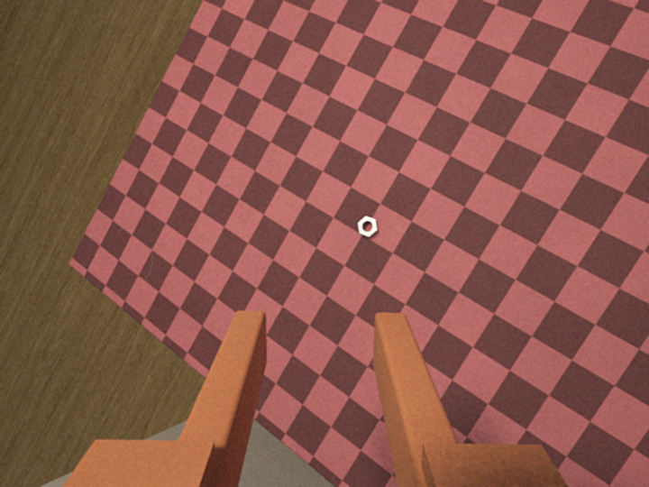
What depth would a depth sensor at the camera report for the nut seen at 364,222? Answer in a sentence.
The picture puts the nut seen at 364,222 at a depth of 33.5 centimeters.

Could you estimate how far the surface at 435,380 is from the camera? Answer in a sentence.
Along the camera's viewing axis, the surface at 435,380 is 31.4 centimeters out.

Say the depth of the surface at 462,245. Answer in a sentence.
The camera sees the surface at 462,245 at a depth of 31.5 centimeters.

